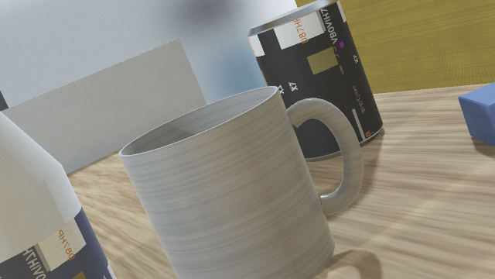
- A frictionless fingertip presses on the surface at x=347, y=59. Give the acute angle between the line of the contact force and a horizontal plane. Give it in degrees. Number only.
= 0
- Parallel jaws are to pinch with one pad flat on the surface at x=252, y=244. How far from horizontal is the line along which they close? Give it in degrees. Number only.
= 1
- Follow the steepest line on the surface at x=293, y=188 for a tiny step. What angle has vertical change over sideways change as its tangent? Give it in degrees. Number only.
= 89
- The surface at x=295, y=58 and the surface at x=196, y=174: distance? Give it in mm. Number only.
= 193
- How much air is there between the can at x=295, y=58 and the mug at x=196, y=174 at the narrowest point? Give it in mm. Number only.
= 110
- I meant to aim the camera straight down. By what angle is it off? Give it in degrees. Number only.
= 79
